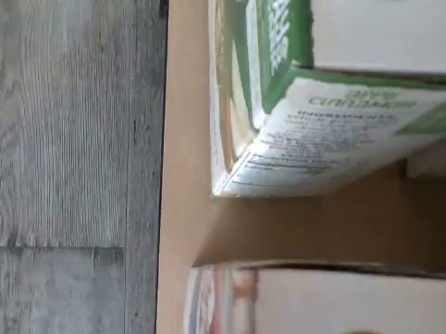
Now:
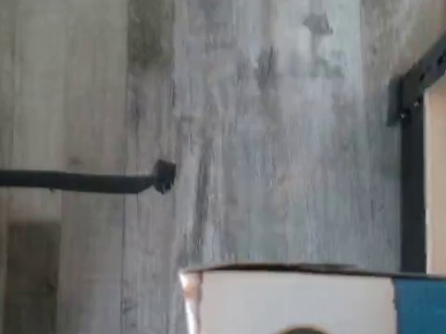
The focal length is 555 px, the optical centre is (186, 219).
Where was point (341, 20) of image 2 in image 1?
out of view
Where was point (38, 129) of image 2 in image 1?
out of view
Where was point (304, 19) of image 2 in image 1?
out of view
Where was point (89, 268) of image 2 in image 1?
out of view
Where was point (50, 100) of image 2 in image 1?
out of view
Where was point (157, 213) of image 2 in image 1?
out of view
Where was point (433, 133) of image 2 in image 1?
[177, 4]
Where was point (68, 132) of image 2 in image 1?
out of view
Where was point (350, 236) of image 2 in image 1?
[104, 169]
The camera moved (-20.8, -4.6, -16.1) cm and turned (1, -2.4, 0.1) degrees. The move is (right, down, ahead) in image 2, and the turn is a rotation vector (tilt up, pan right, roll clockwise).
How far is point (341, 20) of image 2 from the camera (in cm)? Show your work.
Same point in image 1: out of view, so can't triangulate
Estimated depth ~ 59.3 cm
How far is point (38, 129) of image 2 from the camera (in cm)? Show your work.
Same point in image 1: out of view, so can't triangulate
Estimated depth ~ 59.7 cm
